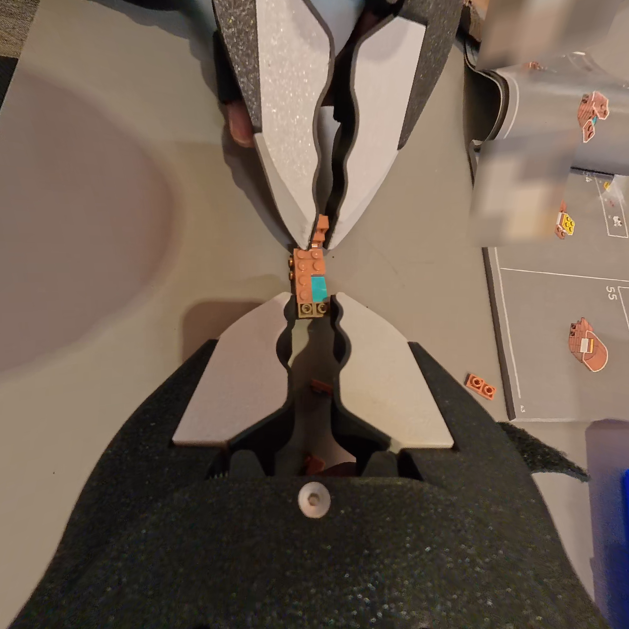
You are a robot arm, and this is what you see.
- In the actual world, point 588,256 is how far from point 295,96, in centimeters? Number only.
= 23
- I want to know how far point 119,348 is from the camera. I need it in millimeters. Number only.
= 131
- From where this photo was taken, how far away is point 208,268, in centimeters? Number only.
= 15
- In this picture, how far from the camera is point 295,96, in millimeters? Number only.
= 103
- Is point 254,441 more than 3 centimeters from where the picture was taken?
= Yes
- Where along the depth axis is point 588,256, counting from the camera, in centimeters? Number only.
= 19
